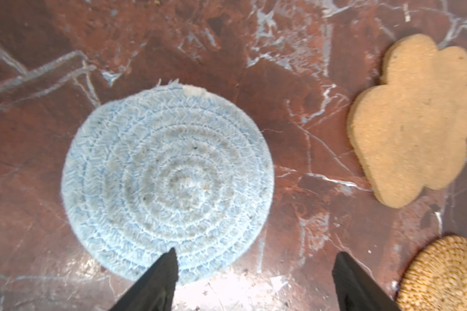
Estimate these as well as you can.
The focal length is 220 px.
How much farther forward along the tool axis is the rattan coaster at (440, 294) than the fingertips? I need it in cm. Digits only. 5.5
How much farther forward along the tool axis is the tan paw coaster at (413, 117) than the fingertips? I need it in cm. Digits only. 9.2
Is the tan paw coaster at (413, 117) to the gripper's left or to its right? right
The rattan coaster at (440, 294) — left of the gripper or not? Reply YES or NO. NO
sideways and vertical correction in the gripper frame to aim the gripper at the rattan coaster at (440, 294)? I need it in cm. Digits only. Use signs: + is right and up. [16.6, -11.8]
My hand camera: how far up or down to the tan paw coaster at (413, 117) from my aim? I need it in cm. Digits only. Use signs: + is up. 2.6
